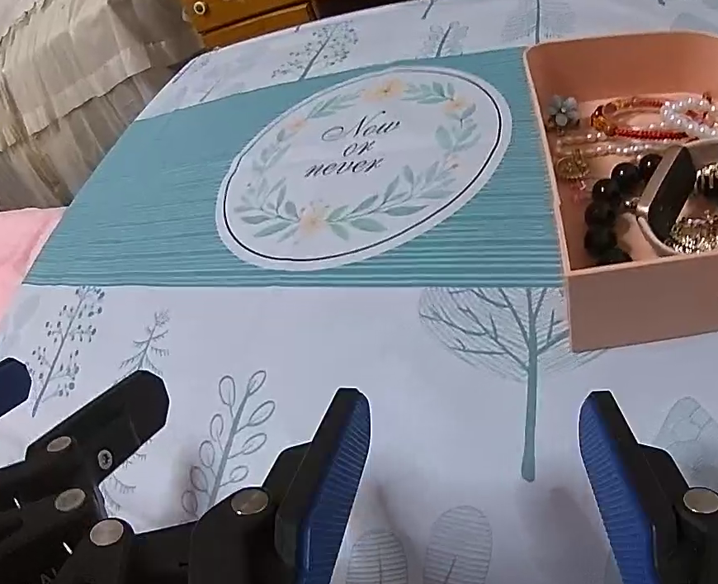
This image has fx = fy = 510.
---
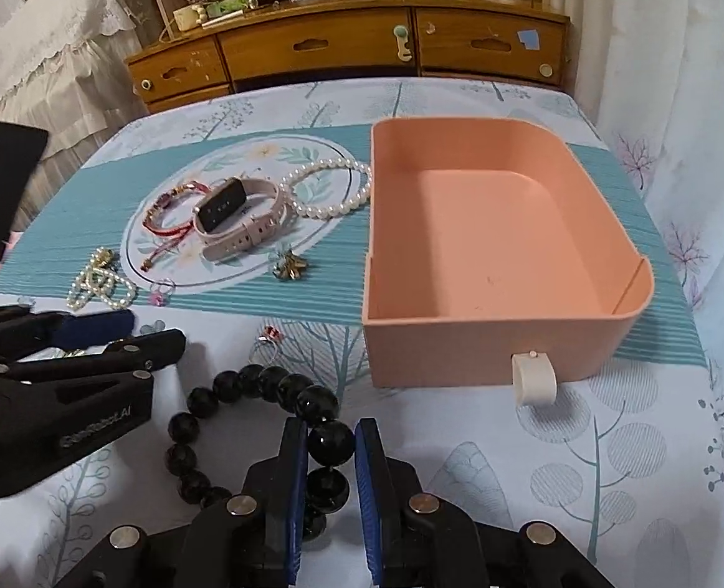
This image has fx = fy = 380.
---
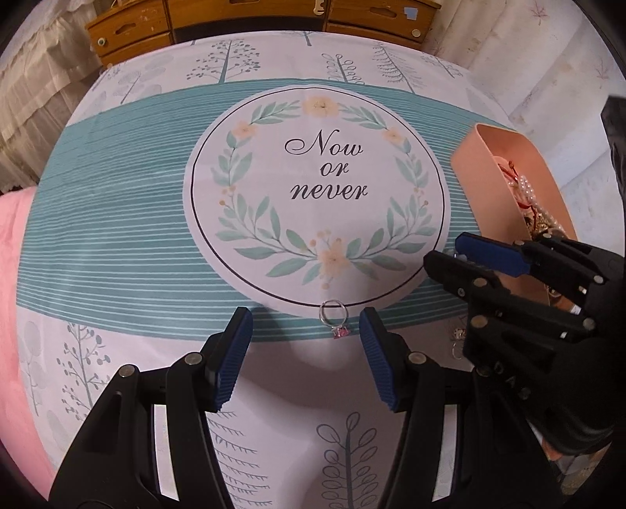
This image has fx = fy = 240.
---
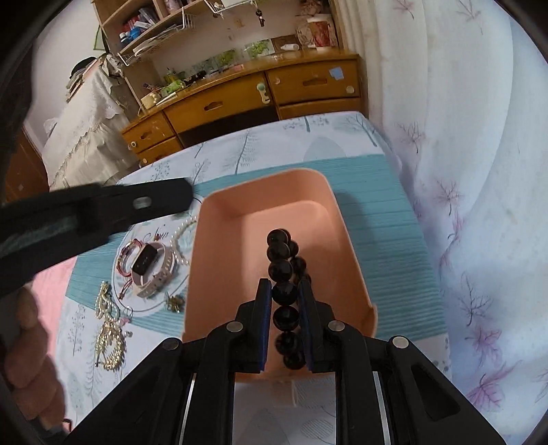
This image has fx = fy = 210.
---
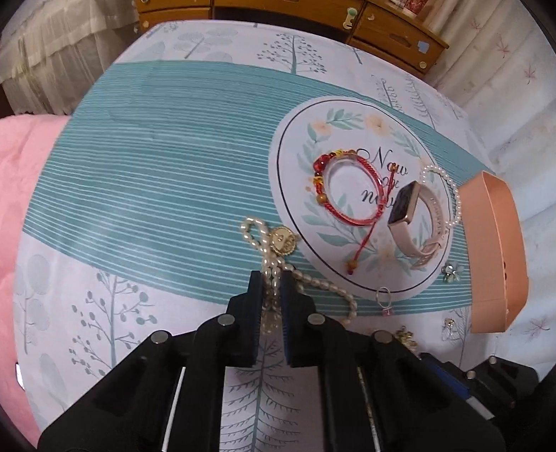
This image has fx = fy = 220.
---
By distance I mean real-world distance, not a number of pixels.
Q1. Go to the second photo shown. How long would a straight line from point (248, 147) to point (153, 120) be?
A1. 32.7 centimetres

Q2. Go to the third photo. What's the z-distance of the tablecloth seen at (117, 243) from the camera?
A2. 14.9 centimetres

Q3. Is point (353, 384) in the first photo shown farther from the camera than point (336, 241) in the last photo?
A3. yes

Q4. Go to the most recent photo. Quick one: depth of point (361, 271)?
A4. 15.8 centimetres

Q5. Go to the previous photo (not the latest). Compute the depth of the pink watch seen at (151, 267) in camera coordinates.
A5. 28.6 centimetres

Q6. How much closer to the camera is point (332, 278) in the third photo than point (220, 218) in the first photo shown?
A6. 23.3 centimetres

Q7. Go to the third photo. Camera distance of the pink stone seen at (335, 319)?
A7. 14.7 centimetres

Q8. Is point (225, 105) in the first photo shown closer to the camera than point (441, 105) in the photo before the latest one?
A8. no

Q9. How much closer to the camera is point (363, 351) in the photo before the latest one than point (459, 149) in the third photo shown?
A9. 11.7 centimetres

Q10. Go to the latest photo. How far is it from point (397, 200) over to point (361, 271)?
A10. 7.6 centimetres

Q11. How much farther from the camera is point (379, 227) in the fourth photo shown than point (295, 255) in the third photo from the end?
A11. 7.0 centimetres

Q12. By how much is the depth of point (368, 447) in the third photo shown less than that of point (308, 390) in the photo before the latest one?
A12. 3.1 centimetres

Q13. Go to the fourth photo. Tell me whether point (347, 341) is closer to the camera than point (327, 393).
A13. yes

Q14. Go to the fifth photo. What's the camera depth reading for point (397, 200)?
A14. 17.9 centimetres

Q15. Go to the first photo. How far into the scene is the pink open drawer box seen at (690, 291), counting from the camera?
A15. 16.5 centimetres

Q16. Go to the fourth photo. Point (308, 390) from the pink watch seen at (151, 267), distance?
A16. 28.2 centimetres

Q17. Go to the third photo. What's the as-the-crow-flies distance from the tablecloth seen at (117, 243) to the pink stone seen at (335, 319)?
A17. 17.6 centimetres

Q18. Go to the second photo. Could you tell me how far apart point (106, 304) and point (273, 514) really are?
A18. 27.7 centimetres

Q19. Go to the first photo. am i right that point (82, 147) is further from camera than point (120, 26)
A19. yes

